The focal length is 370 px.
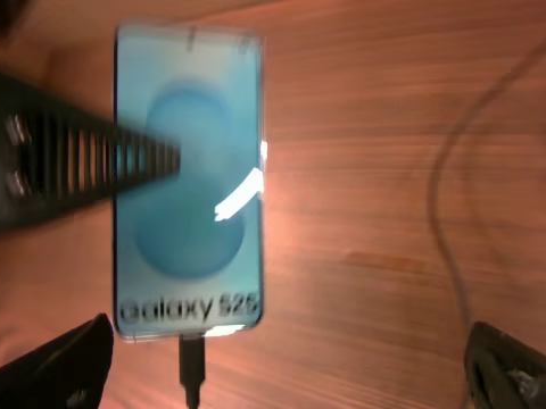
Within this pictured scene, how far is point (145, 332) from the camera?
17.2 cm

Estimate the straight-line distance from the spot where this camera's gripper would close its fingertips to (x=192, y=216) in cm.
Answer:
9.9

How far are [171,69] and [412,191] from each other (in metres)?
0.310

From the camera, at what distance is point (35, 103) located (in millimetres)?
147

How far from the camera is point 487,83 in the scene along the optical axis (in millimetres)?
400

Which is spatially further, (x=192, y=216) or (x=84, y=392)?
(x=192, y=216)

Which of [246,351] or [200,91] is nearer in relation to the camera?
[200,91]

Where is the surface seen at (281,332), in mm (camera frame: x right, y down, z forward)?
(11, 151, 434)

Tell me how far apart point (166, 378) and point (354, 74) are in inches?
18.52

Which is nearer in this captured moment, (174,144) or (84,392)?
(84,392)

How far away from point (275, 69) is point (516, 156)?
0.337 m

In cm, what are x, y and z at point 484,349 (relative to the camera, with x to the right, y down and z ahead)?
(5.0, 3.4, 8.4)

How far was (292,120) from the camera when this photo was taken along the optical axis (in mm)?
504

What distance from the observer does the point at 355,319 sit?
400mm

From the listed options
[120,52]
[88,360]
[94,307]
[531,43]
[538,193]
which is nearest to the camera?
[88,360]

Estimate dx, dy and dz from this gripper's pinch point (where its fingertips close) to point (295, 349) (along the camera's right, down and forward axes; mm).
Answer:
(22, 131, 326)

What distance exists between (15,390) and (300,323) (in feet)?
1.264

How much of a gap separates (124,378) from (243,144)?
0.470 meters

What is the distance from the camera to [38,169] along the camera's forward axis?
5.81 inches

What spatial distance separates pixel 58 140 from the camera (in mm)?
151

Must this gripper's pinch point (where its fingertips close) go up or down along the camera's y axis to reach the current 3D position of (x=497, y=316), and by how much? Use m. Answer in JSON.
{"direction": "down", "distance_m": 0.072}

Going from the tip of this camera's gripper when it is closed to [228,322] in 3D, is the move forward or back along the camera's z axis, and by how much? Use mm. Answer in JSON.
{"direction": "forward", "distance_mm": 86}

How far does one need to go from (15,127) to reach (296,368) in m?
0.368

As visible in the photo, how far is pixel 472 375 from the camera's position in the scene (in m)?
0.090

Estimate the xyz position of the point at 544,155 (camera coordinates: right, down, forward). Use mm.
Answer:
(273, -50, 357)

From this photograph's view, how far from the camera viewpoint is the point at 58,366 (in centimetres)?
7.5

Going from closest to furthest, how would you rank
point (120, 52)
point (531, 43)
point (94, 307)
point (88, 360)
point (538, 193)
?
point (88, 360) → point (120, 52) → point (538, 193) → point (531, 43) → point (94, 307)
